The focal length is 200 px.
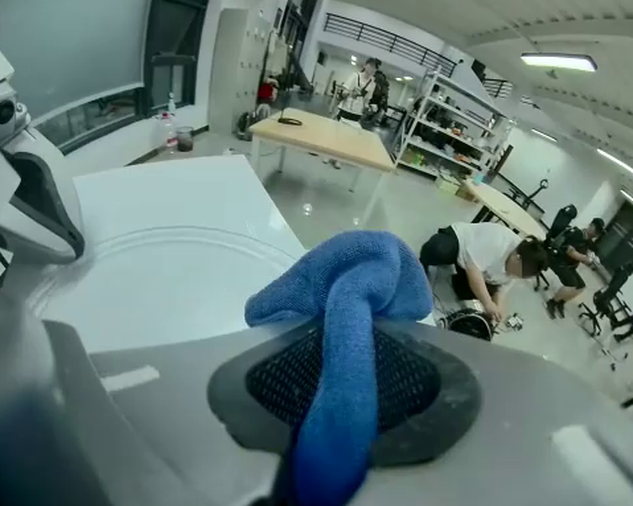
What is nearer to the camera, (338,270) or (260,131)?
(338,270)

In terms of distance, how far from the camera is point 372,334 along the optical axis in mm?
82

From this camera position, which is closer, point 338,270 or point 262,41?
point 338,270

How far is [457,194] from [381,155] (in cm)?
297.5

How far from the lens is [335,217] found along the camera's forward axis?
195.0cm

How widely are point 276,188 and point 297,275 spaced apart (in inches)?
81.67

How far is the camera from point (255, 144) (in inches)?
46.29

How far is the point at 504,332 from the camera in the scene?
1.279 meters

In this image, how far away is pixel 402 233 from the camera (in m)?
2.039

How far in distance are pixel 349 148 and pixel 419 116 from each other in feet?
8.035

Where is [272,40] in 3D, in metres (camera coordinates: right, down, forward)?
(-0.991, -3.730, 2.361)

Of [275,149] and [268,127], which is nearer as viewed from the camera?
[268,127]

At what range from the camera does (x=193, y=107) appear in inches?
89.86

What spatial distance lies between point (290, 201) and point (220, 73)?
85.08 inches

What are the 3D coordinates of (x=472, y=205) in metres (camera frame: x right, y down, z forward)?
(3.022, -0.835, 3.051)

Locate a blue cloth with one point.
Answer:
(342, 280)

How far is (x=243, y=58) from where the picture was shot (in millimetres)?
1860

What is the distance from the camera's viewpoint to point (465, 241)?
114.5cm
